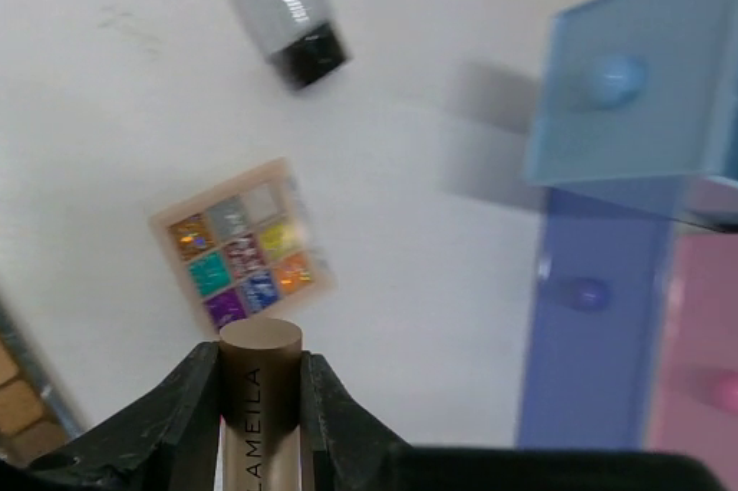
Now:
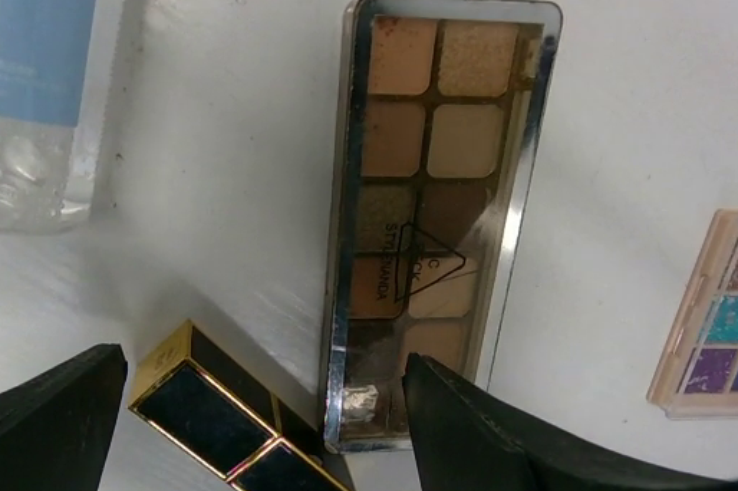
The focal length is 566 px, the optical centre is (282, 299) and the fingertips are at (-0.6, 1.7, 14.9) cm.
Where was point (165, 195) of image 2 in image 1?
out of view
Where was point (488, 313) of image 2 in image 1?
[38, 354]
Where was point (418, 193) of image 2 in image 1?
out of view
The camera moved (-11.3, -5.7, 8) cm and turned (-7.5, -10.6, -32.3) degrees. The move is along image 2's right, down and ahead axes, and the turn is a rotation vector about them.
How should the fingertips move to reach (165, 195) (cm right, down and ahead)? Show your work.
Match in image 1: out of view, so can't triangulate
Estimated depth ≈ 14.9 cm
Right of the camera = (x − centre x) × depth ÷ focal length = (165 − 282) × 14.9 ÷ 566 = -3.1 cm
Down from the camera = (y − centre y) × depth ÷ focal length = (195 − 299) × 14.9 ÷ 566 = -2.7 cm
From the fingertips = (right, down, depth) − fingertips = (-3.1, -2.7, 14.9) − (-0.6, 1.7, 14.9) = (-2.5, -4.4, 0.0) cm
Between the fingers? no
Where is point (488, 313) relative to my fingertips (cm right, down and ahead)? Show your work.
Match in image 1: (38, 354)
Lens distortion: small
Without the rotation = (38, 354) rotated by (7.5, 10.6, 32.3) degrees = (175, 178)
Disparity in x = 175 − 488 = -313 px
Pixels from centre = 175 − 282 = -107 px
Depth = (focal length × move right − pixels from centre × move ahead) ÷ disparity = (566 × (-11.3) − (-107) × 8) ÷ (-313) = (-6395.8 − (-856)) ÷ (-313) = -5539.8 ÷ (-313) = 17.7 cm
Right of the camera = (x − centre x) × depth ÷ focal length = (488 − 282) × 17.7 ÷ 566 = 6.4 cm
Down from the camera = (y − centre y) × depth ÷ focal length = (313 − 299) × 17.7 ÷ 566 = 0.4 cm
From the fingertips = (right, down, depth) − fingertips = (6.4, 0.4, 17.7) − (-0.6, 1.7, 14.9) = (7.0, -1.3, 2.8) cm
Between the fingers? no
